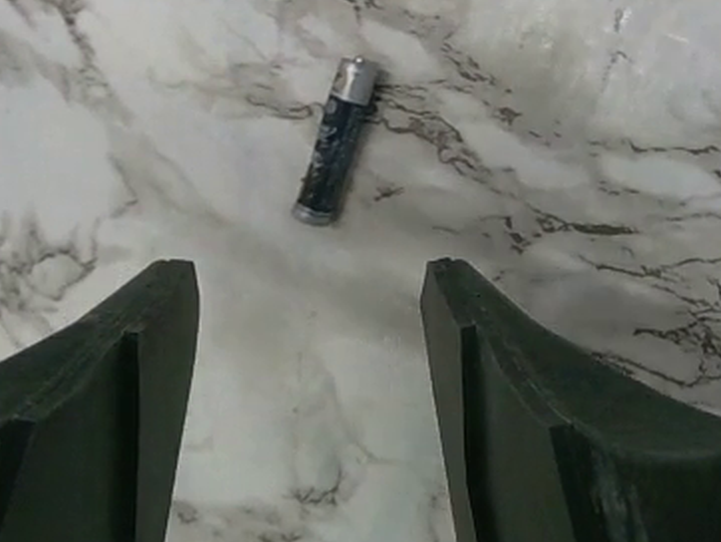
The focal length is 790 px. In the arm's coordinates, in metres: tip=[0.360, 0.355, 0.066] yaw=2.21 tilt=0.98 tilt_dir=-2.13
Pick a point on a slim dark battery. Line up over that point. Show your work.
Slim dark battery: pixel (347, 104)
Where the gripper would land: (413, 259)
Offset right in the picture ≈ -0.012 m
Offset up in the picture ≈ 0.038 m
Picture right, in the arm's axes = (cos(yaw), sin(yaw)) = (cos(2.21), sin(2.21)) = (-0.597, 0.803)
Picture up, in the arm's axes = (-sin(yaw), cos(yaw)) = (-0.803, -0.597)
Move = offset right * picture right + offset up * picture up = -0.012 * (-0.597, 0.803) + 0.038 * (-0.803, -0.597) = (-0.023, -0.032) m
Target = tip + move = (0.360, 0.355) + (-0.023, -0.032) = (0.337, 0.323) m
Distance to move = sqrt((-0.023)^2 + (-0.032)^2) = 0.039 m
Lined up before moving (within 0.02 m)? 0.039 >= 0.02, so no
